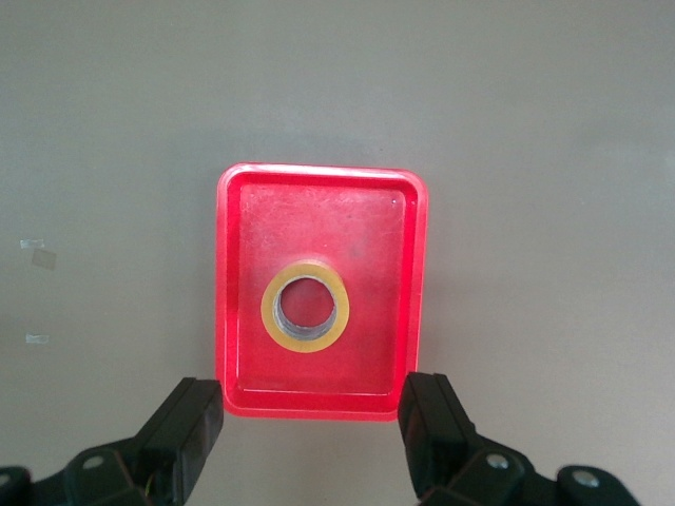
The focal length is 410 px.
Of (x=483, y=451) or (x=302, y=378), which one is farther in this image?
(x=302, y=378)

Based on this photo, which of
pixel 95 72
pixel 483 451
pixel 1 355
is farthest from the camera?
pixel 1 355

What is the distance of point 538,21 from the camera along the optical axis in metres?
0.517

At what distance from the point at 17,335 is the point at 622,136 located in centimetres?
86.1

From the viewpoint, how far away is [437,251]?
1.802 ft

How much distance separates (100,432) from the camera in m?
0.574

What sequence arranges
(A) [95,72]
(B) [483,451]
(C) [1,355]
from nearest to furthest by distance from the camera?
(B) [483,451] → (A) [95,72] → (C) [1,355]

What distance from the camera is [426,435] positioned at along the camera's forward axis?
13.6cm

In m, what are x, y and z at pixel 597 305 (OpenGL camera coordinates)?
(0.356, -0.070, -0.560)

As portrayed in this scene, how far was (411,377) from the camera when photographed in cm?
16.9

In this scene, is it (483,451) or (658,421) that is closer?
(483,451)

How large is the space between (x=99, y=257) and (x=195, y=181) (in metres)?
0.167

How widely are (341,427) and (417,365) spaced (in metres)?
0.144

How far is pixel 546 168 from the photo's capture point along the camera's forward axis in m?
0.538

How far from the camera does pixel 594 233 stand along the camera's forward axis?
0.548 metres

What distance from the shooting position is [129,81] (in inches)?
20.48

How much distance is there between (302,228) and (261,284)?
9.4 centimetres

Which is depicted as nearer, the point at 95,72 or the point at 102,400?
the point at 95,72

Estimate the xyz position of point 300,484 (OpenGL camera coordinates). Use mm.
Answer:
(-58, -332, -586)

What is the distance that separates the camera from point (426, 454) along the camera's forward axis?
135mm

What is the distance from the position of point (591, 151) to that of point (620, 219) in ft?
0.334

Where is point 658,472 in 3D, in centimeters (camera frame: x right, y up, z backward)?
(46.3, -31.7, -59.0)

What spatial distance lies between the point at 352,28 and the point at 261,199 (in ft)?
0.811
